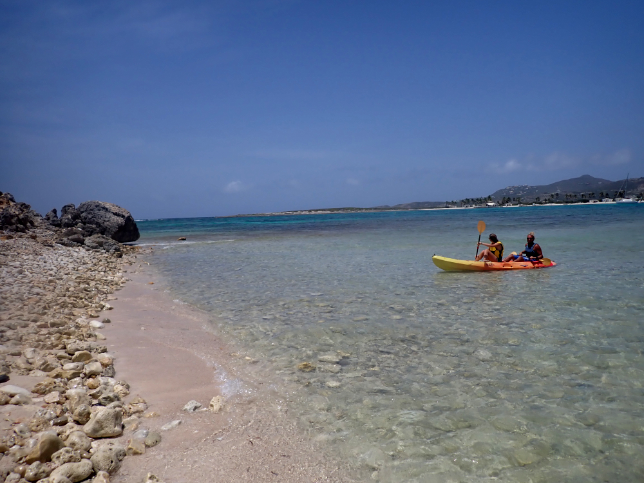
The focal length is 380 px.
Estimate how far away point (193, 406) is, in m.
4.141
